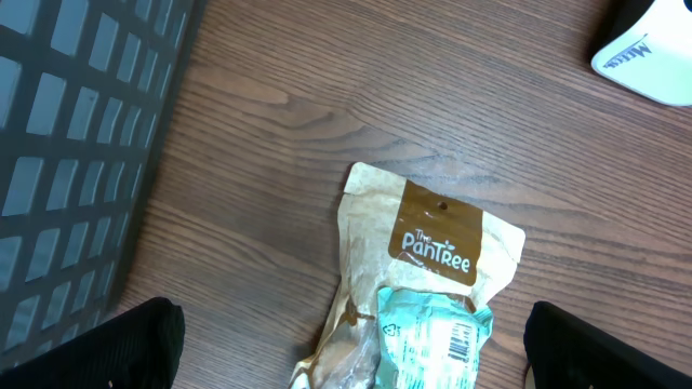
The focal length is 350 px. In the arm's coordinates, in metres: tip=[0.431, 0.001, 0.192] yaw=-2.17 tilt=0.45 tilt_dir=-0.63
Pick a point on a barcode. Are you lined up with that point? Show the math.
Barcode: pixel (462, 330)
Spot straight below the gripper: (342, 238)
Offset right in the image ≈ 0.082 m
Offset up in the image ≈ -0.058 m
Image right, in the arm's axes = (cos(yaw), sin(yaw)) = (cos(-2.17), sin(-2.17)) = (-0.564, -0.826)
Image up, in the arm's axes = (-sin(yaw), cos(yaw)) = (0.826, -0.564)
Move = offset right × image right + offset up × image up = 0.082 × (-0.564, -0.826) + (-0.058) × (0.826, -0.564) = (-0.094, -0.035) m
Target = tip + move = (0.431, 0.001) + (-0.094, -0.035) = (0.337, -0.034) m
Length of the move = √((-0.094)² + (-0.035)²) = 0.100 m
Lined up (within 0.02 m)? 0.100 ≥ 0.02, so no
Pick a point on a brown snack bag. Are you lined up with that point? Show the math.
Brown snack bag: pixel (424, 243)
Spot straight below the gripper: (342, 238)
Offset right in the image ≈ 0.060 m
Offset up in the image ≈ -0.003 m
Image right, in the arm's axes = (cos(yaw), sin(yaw)) = (cos(-2.17), sin(-2.17)) = (-0.564, -0.826)
Image up, in the arm's axes = (-sin(yaw), cos(yaw)) = (0.826, -0.564)
Move = offset right × image right + offset up × image up = 0.060 × (-0.564, -0.826) + (-0.003) × (0.826, -0.564) = (-0.036, -0.048) m
Target = tip + move = (0.431, 0.001) + (-0.036, -0.048) = (0.395, -0.047) m
Length of the move = √((-0.036)² + (-0.048)²) = 0.060 m
Lined up (within 0.02 m)? 0.060 ≥ 0.02, so no
